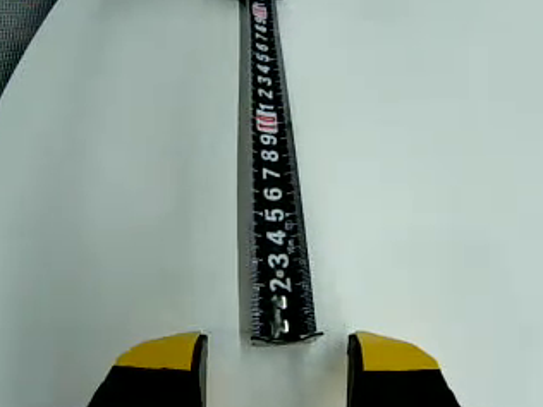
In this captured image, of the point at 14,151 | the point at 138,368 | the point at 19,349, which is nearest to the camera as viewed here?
the point at 138,368

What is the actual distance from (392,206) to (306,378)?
0.283ft

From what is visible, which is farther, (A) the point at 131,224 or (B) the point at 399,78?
(B) the point at 399,78

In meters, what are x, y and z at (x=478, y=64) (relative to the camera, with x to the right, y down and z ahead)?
(0.147, -0.094, 0.212)

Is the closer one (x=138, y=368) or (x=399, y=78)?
(x=138, y=368)

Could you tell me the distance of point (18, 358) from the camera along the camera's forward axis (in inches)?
4.86

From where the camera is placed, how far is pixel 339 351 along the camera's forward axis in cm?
13.6

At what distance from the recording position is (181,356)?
0.313 feet

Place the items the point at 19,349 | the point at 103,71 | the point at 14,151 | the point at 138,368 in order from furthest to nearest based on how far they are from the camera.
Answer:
1. the point at 103,71
2. the point at 14,151
3. the point at 19,349
4. the point at 138,368

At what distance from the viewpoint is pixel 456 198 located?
16.7 centimetres

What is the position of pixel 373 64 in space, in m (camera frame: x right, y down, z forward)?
(0.063, -0.084, 0.204)

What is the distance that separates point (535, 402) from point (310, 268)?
0.441ft

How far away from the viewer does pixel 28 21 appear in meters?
0.245

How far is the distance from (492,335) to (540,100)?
0.176 metres

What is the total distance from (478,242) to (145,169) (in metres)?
0.166

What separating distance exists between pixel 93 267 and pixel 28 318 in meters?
0.042

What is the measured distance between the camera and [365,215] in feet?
0.531

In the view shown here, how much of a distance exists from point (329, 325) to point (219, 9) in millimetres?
210

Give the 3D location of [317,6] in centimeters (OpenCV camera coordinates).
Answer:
(3.2, -13.9, 22.9)

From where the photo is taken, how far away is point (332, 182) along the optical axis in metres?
0.168

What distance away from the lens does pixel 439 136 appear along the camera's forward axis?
183mm

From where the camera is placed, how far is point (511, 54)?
0.222 metres

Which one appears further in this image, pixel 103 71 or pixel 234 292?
pixel 103 71
